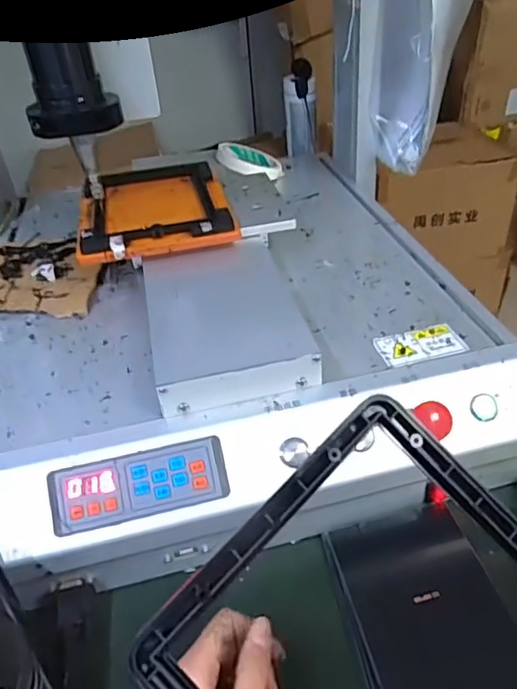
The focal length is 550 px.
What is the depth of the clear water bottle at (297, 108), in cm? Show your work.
Endpoints: (298, 57), (304, 155)
Physical size ≈ 15.2 cm
Size in pixels = √((304 − 298)² + (155 − 57)²) = 98 px
Depth = focal length × physical size / size in pixels = 550 × 15.2 / 98 = 85.3 cm
